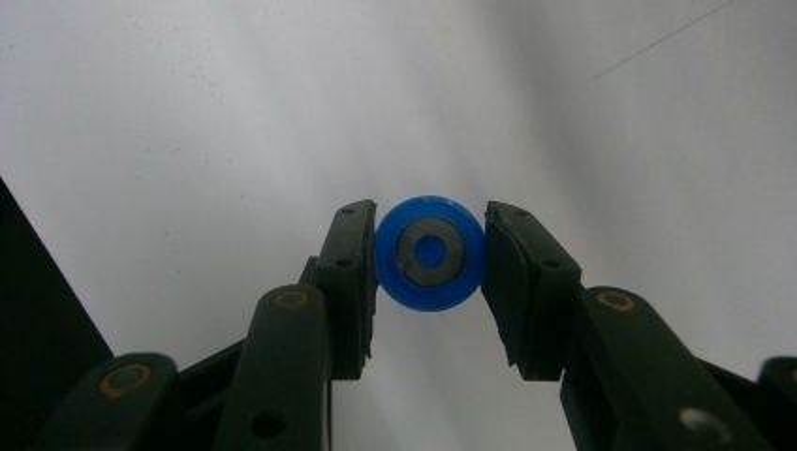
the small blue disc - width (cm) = 2.4
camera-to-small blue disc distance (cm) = 8.9
